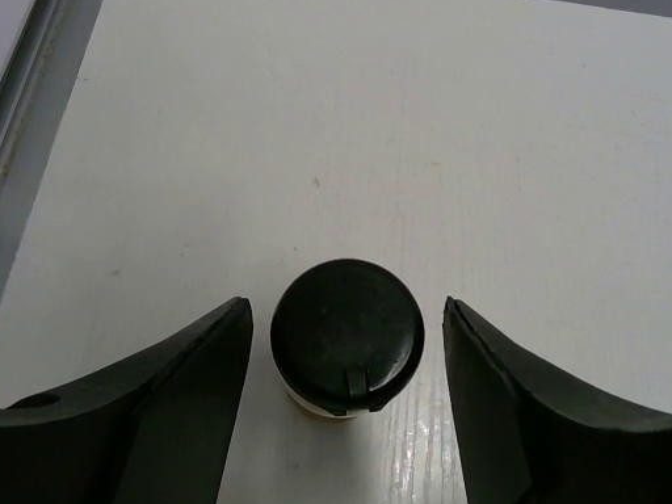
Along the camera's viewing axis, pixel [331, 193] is 26.4 cm out.
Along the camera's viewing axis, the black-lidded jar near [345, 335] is 13.3 cm out.
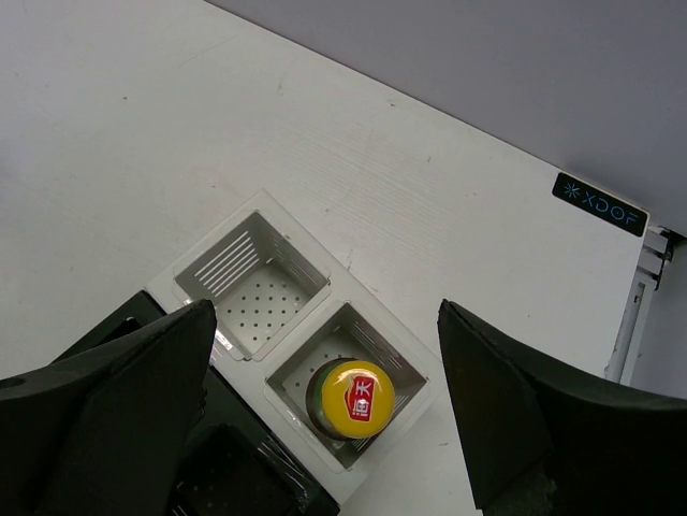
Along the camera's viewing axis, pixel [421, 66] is 45.5 cm out.
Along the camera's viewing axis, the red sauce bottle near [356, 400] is 18.3 cm out.
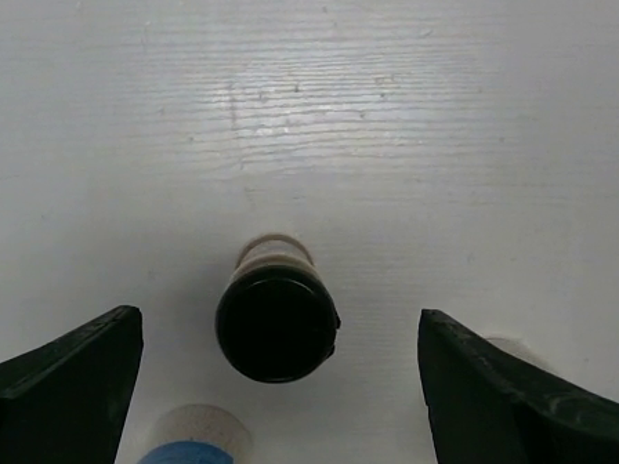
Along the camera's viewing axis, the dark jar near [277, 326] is 17.9 cm out.
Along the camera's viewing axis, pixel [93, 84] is 26.7 cm out.
